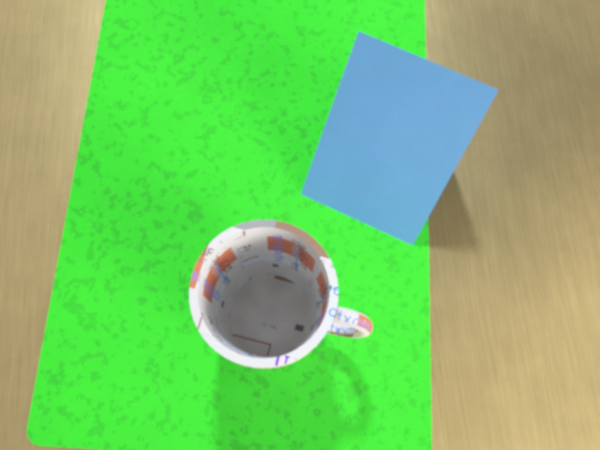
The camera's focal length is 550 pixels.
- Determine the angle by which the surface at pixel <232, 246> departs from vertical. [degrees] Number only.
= 1
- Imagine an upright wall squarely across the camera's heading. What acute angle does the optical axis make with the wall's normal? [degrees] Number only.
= 73
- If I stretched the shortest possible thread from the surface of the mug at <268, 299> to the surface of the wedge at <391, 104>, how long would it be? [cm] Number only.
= 6.3
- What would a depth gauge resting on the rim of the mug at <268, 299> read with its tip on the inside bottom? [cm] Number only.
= 10.4
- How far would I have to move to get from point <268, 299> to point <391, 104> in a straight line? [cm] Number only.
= 16.9
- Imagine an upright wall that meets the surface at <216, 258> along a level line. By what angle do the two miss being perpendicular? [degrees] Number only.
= 89
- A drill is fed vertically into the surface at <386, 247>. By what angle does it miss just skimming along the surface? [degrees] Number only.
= 90
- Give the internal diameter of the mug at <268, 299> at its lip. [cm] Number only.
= 7.6
